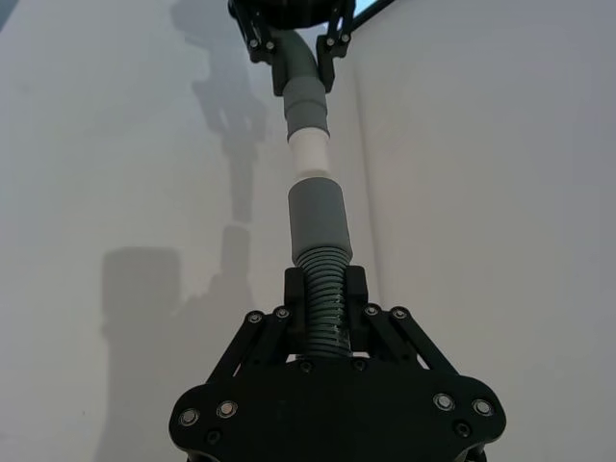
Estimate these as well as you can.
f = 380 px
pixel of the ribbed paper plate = not in the image
farther from viewpoint the cuff at pixel (318, 217) vs pixel (143, 346) = pixel (143, 346)
